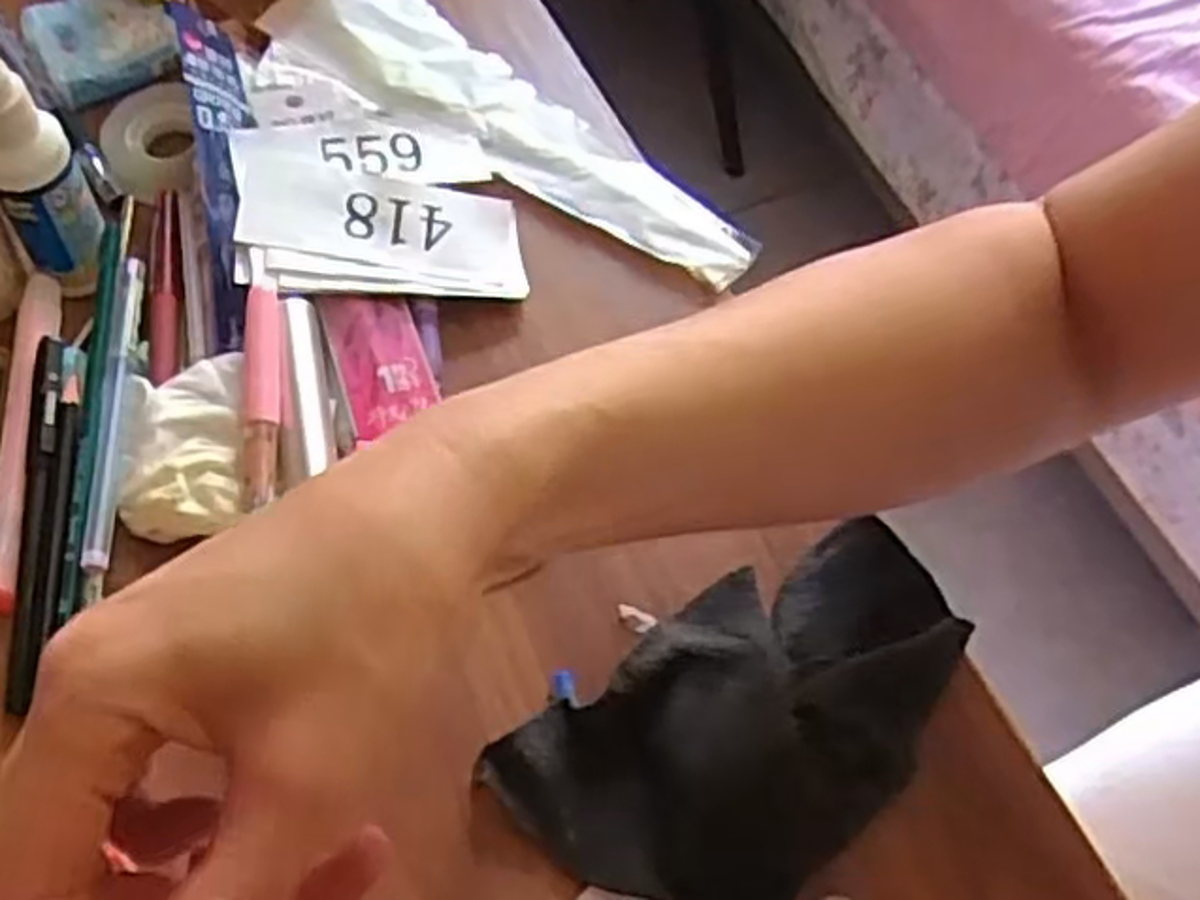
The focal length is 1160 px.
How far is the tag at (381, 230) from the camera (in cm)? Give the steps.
Endpoints: (235, 225), (519, 234)
Real size ~ 11.4 cm
Size in pixels = sqrt((519 - 235)**2 + (234 - 225)**2) = 284 px
Depth = focal length * real size / size in pixels = 1160 * 11.4 / 284 = 46.6 cm
